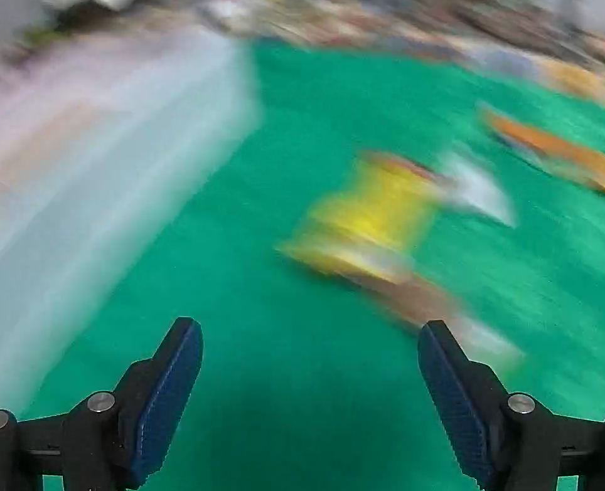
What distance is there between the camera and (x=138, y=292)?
253mm

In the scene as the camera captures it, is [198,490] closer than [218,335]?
Yes

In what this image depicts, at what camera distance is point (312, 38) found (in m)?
0.803

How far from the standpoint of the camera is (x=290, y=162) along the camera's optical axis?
0.339 metres

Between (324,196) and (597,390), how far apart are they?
24.1cm

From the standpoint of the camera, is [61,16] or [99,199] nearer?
[99,199]

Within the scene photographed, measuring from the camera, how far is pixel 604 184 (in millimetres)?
279

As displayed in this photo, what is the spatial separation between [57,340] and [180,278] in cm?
10.3

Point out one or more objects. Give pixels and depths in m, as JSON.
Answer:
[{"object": "green cloth", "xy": [312, 436], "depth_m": 0.180}]

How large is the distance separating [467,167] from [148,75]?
295mm

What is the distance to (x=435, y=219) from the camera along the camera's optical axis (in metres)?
0.273

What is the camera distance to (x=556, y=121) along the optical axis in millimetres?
361

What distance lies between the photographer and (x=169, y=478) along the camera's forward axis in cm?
16.6

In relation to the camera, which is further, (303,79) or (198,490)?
(303,79)

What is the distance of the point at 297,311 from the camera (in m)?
0.233

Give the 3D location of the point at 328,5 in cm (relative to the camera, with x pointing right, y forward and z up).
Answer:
(7.8, 101.8, 73.0)

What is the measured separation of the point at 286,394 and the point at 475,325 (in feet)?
0.381

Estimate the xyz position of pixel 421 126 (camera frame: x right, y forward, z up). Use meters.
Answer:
(0.120, 0.364, 0.118)
